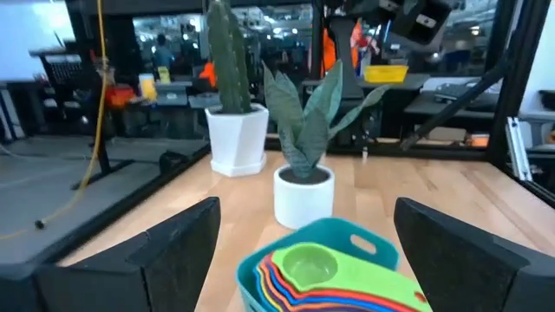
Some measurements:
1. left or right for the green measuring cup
Pretty sure it's right.
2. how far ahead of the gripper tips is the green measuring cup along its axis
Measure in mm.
Something like 123 millimeters.
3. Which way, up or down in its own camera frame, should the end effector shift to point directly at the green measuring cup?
Needs to go down.
